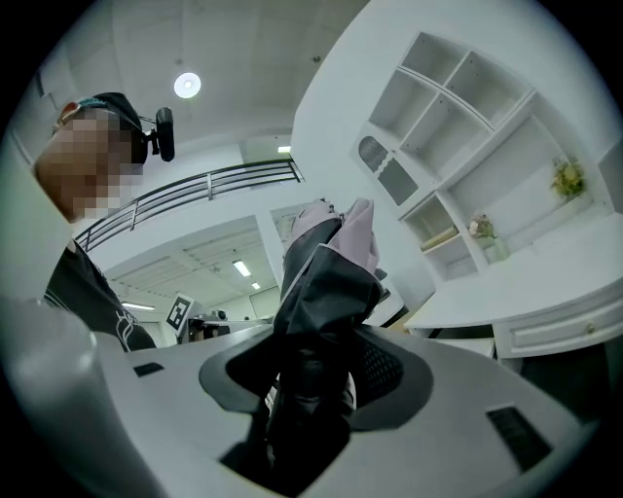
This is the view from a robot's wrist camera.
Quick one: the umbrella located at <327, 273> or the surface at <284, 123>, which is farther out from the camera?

surface at <284, 123>

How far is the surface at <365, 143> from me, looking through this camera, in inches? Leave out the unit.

35.5

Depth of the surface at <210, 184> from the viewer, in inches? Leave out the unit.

85.0

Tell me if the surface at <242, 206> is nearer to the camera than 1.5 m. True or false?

false

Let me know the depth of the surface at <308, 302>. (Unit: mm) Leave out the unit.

93

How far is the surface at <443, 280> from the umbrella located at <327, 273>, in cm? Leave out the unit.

110.0

